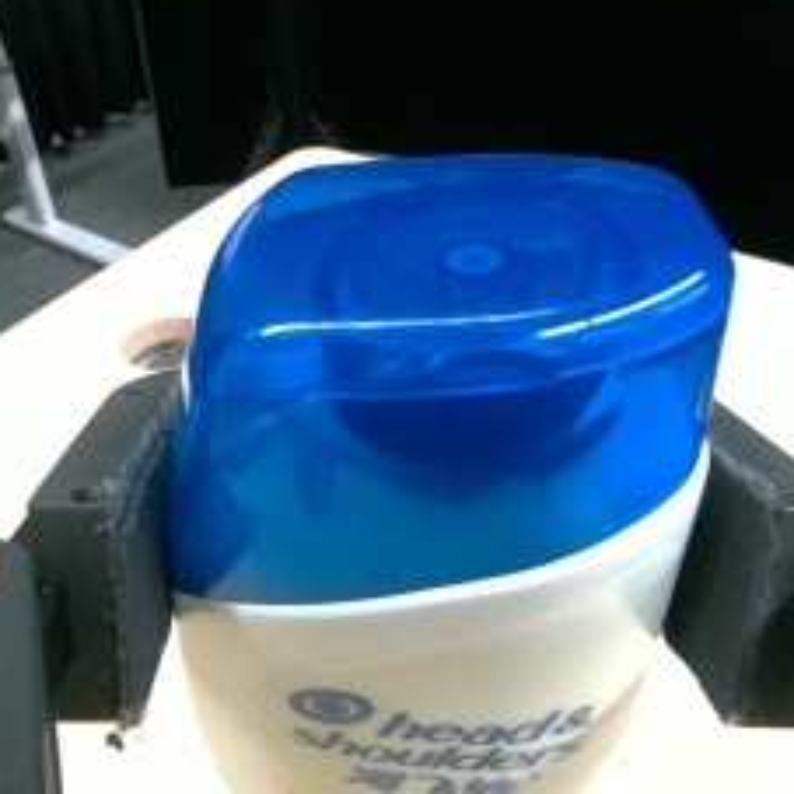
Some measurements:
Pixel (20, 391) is 0.0 centimetres above the tabletop.
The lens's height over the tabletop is 25.5 centimetres.
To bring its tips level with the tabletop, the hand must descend 17.5 centimetres.
